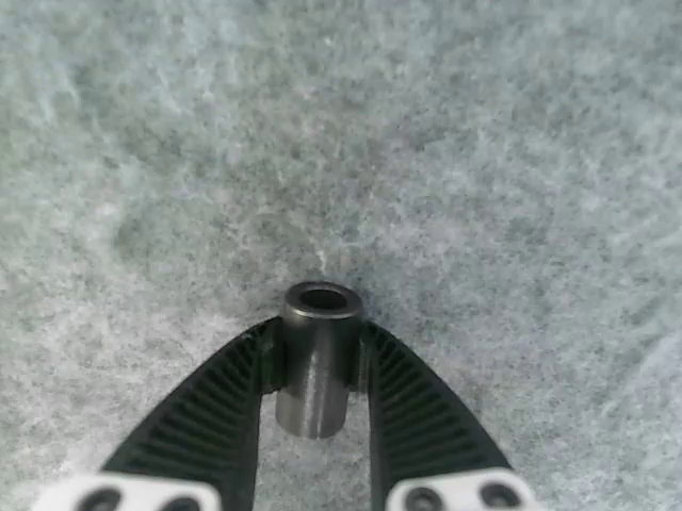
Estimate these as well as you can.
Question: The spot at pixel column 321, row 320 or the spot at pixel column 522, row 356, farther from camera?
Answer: spot at pixel column 522, row 356

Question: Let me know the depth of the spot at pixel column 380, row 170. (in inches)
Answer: 4.4

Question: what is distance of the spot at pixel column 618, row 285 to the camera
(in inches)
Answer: 4.7

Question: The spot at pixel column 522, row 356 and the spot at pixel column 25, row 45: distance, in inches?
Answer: 5.5

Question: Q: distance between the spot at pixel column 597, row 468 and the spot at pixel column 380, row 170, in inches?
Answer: 4.1

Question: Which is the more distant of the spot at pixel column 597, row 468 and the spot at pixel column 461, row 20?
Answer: spot at pixel column 597, row 468

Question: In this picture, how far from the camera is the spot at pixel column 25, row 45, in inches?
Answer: 4.2

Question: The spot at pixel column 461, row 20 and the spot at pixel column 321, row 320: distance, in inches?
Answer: 2.8

